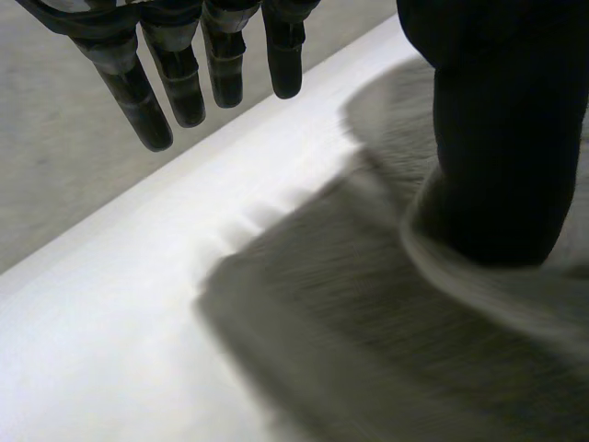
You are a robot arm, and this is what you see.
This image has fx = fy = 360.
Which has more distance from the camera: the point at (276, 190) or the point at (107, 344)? the point at (276, 190)
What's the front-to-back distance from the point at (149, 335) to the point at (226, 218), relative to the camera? about 80 mm
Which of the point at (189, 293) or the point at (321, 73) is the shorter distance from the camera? the point at (189, 293)
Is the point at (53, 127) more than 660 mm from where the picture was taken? no
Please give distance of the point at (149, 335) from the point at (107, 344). about 35 mm
